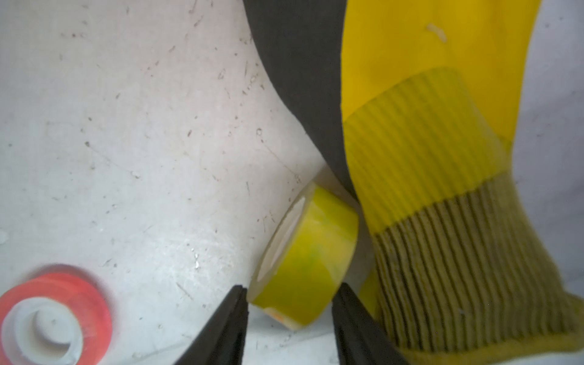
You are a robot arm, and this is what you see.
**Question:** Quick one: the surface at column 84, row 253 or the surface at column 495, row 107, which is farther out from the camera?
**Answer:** The surface at column 84, row 253

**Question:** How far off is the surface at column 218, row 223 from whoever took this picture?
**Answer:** 105 millimeters

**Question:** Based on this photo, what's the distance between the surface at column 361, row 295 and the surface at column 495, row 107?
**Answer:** 97 millimeters

